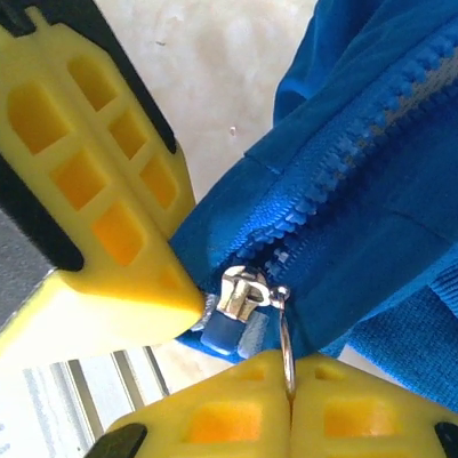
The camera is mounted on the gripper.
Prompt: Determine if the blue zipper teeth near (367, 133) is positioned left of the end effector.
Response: No.

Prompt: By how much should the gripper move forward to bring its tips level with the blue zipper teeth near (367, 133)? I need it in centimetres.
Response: Approximately 2.3 centimetres.

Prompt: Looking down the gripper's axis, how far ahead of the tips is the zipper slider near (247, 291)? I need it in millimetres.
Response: Something like 12 millimetres.

